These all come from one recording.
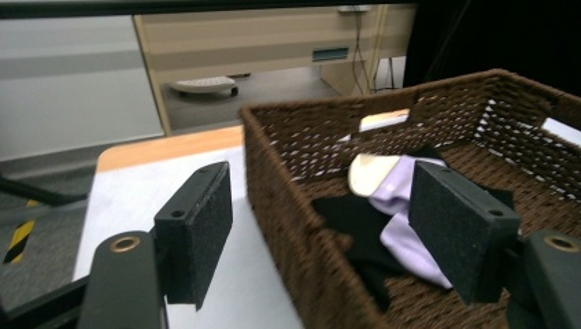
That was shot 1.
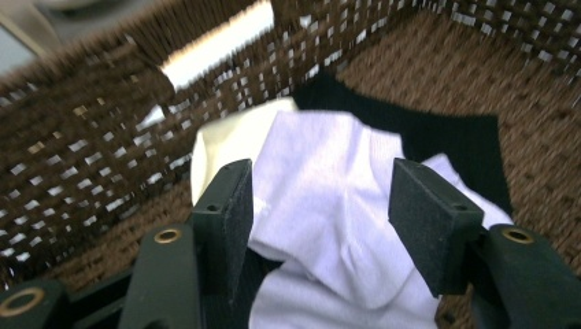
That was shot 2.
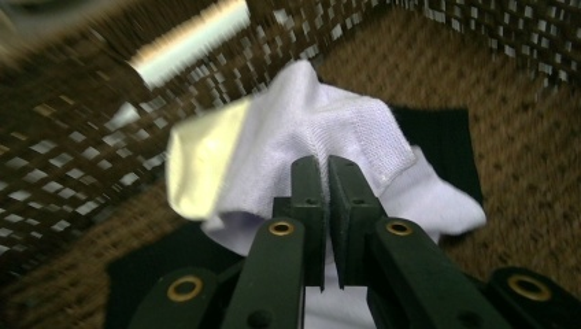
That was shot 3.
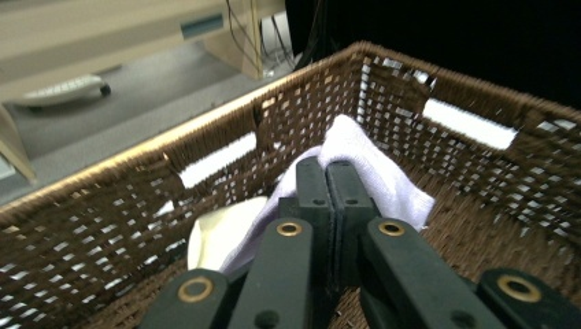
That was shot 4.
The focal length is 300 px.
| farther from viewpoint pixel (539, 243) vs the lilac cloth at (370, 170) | pixel (539, 243) |
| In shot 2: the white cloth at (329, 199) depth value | 15 cm |
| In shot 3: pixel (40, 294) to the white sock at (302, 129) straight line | 20 cm |
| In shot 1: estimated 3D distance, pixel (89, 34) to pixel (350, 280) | 141 cm |
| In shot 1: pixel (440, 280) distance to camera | 27 cm |
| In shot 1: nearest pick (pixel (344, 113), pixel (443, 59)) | pixel (344, 113) |
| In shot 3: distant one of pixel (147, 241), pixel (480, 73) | pixel (480, 73) |
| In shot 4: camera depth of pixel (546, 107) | 22 cm |
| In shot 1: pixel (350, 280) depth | 16 cm |
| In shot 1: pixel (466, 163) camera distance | 43 cm |
